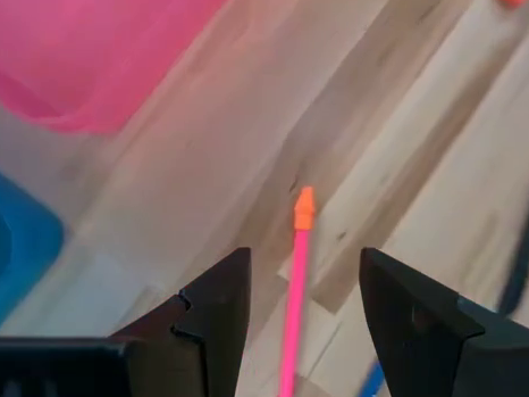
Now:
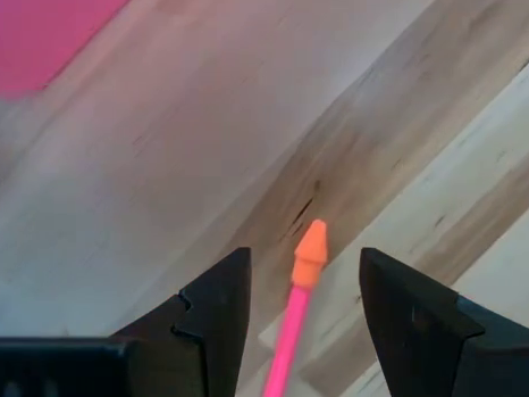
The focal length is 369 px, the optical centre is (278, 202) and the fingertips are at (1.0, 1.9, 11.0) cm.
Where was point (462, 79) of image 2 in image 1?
[380, 90]
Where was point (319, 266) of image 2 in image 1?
[313, 216]
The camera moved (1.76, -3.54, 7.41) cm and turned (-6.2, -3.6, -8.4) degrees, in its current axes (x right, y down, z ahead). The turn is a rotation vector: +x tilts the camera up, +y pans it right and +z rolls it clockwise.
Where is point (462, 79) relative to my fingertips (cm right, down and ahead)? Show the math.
Same point in image 1: (380, 90)
Lens distortion: small
Corrected for the turn = (380, 90) rotated by (6.2, 3.6, 8.4) degrees = (429, 61)
Disparity in x = 429 − 462 = -33 px
Pixels from centre = 429 − 278 = 151 px
Depth = (focal length × move right − pixels from centre × move ahead) / disparity = (369 × 1.76 − 151 × 7.41) / (-33) = (649.44 − 1118.91) / (-33) = -469.47 / (-33) = 14.2 cm
Right of the camera = (x − centre x) × depth / focal length = (462 − 278) × 14.2 / 369 = 7.1 cm
Down from the camera = (y − centre y) × depth / focal length = (79 − 202) × 14.2 / 369 = -4.7 cm
From the fingertips = (right, down, depth) − fingertips = (7.1, -4.7, 14.2) − (1.0, 1.9, 11.0) = (6.1, -6.6, 3.2) cm
Would closing now pinch that exact spot? no
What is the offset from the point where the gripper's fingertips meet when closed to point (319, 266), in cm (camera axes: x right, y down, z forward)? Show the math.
Same point in image 1: (313, 216)
Lens distortion: small
Corrected for the turn = (313, 216) rotated by (6.2, 3.6, 8.4) degrees = (337, 183)
Disparity in y = 183 − 266 = -83 px
Pixels from centre = 183 − 202 = -19 px
Depth = (focal length × move down − pixels from centre × move ahead) / disparity = (369 × (-3.54) − (-19) × 7.41) / (-83) = (-1306.26 − (-140.79)) / (-83) = -1165.47 / (-83) = 14.0 cm
Right of the camera = (x − centre x) × depth / focal length = (319 − 278) × 14.0 / 369 = 1.6 cm
Down from the camera = (y − centre y) × depth / focal length = (266 − 202) × 14.0 / 369 = 2.4 cm
From the fingertips = (right, down, depth) − fingertips = (1.6, 2.4, 14.0) − (1.0, 1.9, 11.0) = (0.6, 0.5, 3.0) cm
Would closing now pinch that exact spot? no
